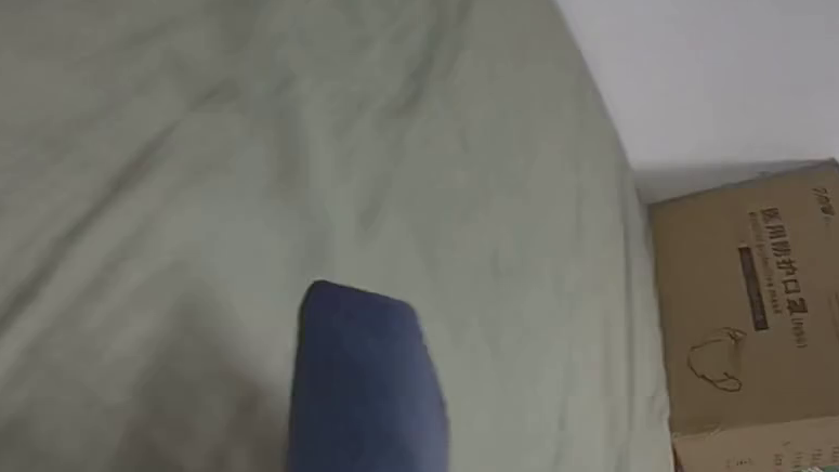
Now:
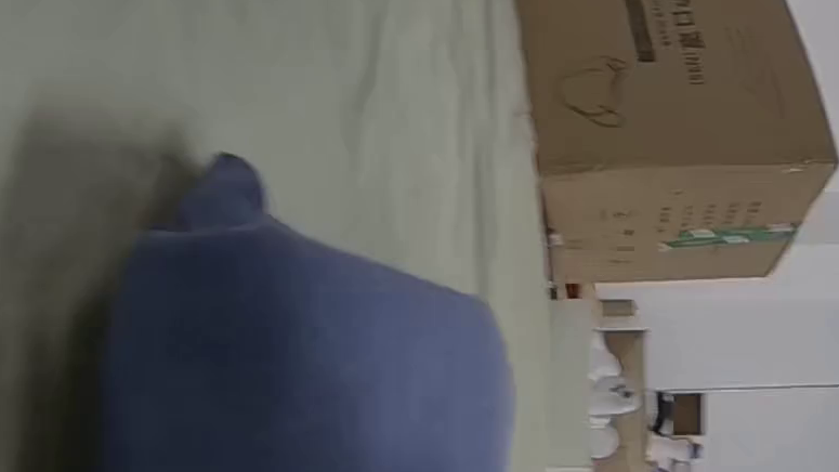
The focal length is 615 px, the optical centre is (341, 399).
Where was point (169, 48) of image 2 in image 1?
out of view
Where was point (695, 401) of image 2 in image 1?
out of view
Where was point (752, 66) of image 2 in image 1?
out of view
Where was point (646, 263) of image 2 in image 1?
out of view
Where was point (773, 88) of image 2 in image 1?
out of view
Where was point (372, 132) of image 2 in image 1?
out of view
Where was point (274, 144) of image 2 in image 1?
out of view
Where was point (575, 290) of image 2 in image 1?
out of view
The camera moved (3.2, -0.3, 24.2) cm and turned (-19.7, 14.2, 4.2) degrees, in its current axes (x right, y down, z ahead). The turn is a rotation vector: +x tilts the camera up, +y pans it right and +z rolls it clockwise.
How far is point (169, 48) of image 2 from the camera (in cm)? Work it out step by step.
In image 1: out of view, so can't triangulate
Depth by eye ≈ 10.9 cm
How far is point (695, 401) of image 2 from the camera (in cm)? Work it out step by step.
In image 1: out of view, so can't triangulate
Depth by eye ≈ 278.3 cm
